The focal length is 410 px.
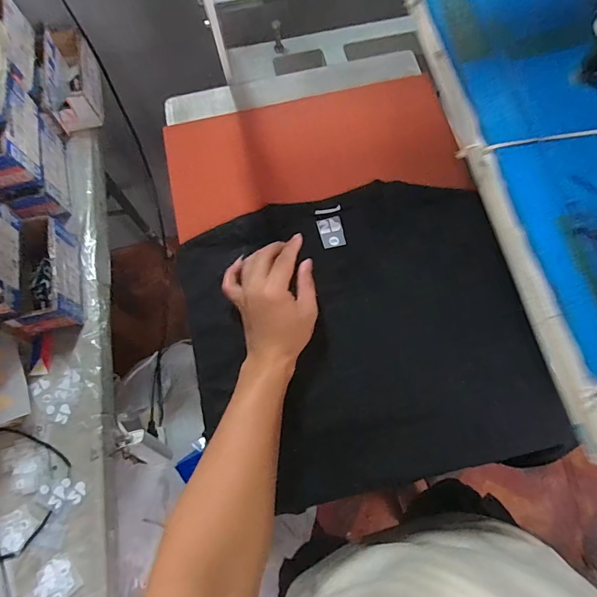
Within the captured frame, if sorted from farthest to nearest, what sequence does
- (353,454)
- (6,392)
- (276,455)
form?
(6,392), (353,454), (276,455)

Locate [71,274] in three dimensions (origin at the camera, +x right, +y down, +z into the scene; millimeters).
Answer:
(-358, -38, 660)

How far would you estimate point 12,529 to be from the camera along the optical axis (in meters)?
0.568

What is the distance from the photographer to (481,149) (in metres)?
0.436

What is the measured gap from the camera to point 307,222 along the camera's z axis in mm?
533

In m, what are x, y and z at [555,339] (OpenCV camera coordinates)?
(0.242, 0.039, 0.384)

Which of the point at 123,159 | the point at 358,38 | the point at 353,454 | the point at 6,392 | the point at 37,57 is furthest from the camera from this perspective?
the point at 123,159

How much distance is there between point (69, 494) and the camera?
576 mm

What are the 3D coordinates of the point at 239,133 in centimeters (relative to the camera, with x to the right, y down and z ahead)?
(-8.3, -23.6, 59.1)

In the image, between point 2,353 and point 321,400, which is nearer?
point 321,400

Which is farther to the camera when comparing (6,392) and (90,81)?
(90,81)

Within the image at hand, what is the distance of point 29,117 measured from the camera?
2.171 feet

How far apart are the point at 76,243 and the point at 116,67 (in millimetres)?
430

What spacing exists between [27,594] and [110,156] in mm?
842

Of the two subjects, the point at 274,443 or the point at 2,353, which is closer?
the point at 274,443

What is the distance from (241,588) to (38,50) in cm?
88.0

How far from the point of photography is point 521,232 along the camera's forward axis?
403mm

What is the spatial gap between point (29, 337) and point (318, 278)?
1.486 ft

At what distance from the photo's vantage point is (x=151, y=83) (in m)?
0.923

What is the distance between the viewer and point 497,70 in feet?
1.535

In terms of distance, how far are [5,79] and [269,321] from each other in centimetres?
54.5

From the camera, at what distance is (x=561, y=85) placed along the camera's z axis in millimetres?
450

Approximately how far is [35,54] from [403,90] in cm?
63.0
